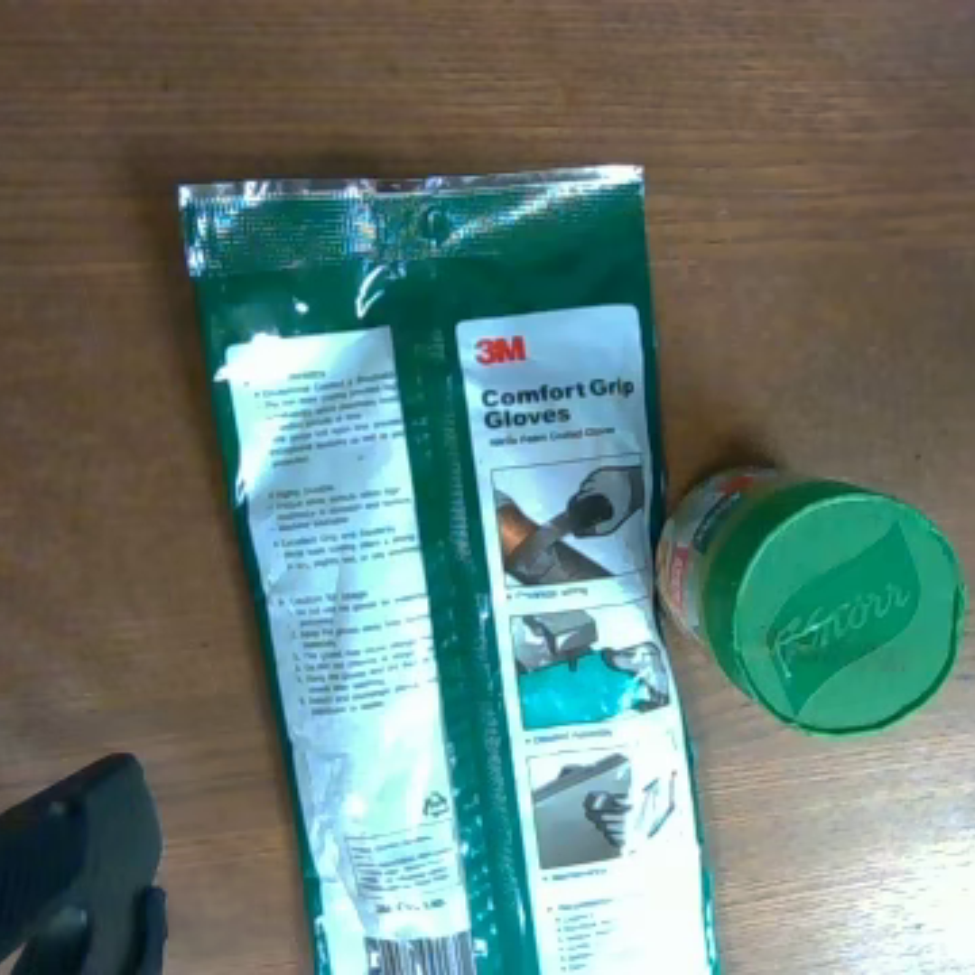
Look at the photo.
Counting pixel columns from the left edge, does the packet at (423, 307) sit in a higher-numbered column than the green-lidded jar?
Options: no | yes
Answer:
no
Would a block dropped immediately to the image-left of the packet at (423, 307) crowd the space between the packet at (423, 307) and the green-lidded jar?
Options: no | yes
Answer:
no
Turn the image a quarter turn anticlockwise: which of the packet at (423, 307) or the green-lidded jar is then nearer the right-hand edge?
Options: the packet | the green-lidded jar
Answer:
the green-lidded jar
If a horizontal line swept down the image from its top edge, which would it touch first, the green-lidded jar or the packet at (423, 307)?
Options: the packet | the green-lidded jar
Answer:
the packet
